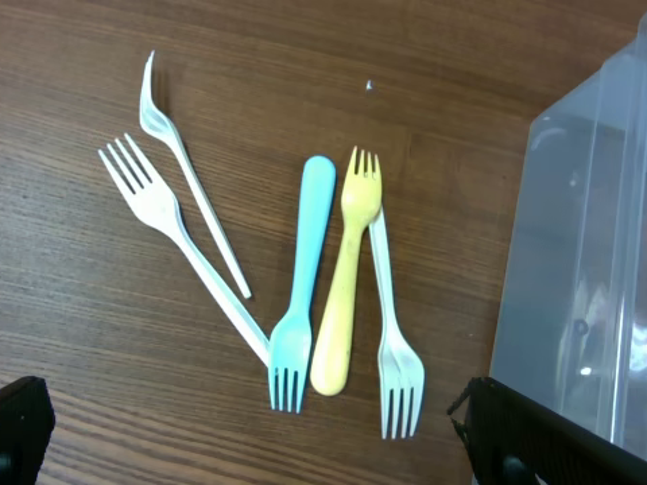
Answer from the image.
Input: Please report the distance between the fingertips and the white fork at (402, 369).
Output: 19.2 centimeters
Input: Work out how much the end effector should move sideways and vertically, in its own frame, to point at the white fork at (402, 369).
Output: 8.5 centimeters right; 11.1 centimeters down
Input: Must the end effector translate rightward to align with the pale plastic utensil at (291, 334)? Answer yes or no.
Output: yes
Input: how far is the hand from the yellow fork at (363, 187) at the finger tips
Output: 21.1 centimeters
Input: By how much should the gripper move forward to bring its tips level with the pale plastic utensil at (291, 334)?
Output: 14.0 centimeters
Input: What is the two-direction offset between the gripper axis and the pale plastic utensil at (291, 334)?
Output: 1.9 centimeters right; 9.1 centimeters down
